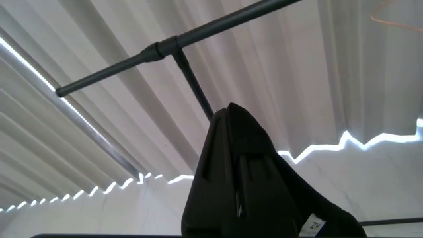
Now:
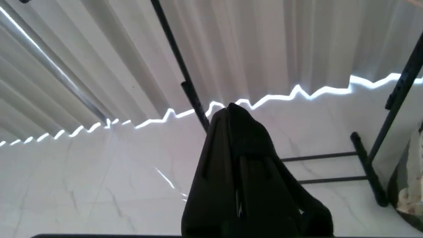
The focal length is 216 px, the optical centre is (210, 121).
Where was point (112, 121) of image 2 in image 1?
[144, 176]
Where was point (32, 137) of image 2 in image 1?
[68, 195]
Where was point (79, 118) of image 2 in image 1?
[112, 174]
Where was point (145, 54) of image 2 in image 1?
[177, 113]
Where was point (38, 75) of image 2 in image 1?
[75, 138]
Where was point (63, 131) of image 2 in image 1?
[97, 188]
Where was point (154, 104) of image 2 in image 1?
[186, 161]
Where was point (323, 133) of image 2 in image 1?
[391, 191]
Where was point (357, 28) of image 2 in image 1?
[419, 68]
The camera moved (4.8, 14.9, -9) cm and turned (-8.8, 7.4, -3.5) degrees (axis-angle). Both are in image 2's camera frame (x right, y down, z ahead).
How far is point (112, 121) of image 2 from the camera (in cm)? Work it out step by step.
Match in image 1: (144, 176)
Lens distortion: small
With the camera's turn undone = (144, 176) rotated by (8.8, -7.4, 3.5) degrees = (112, 139)
Disparity in y = 139 - 121 = 18 px
Pixels from centre = 139 - 121 = 18 px
Depth = (focal length × move down - pixels from centre × move ahead) / disparity = (216 × 14.9 - 18 × (-9)) / 18 = (3218.4 - (-162)) / 18 = 3380.4 / 18 = 187.8 cm
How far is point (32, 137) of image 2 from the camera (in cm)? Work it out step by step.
Match in image 1: (68, 195)
Lens distortion: small
With the camera's turn undone = (68, 195) rotated by (8.8, -7.4, 3.5) degrees = (27, 155)
Disparity in y = 155 - 137 = 18 px
Pixels from centre = 155 - 121 = 34 px
Depth = (focal length × move down - pixels from centre × move ahead) / disparity = (216 × 14.9 - 34 × (-9)) / 18 = (3218.4 - (-306)) / 18 = 3524.4 / 18 = 195.8 cm
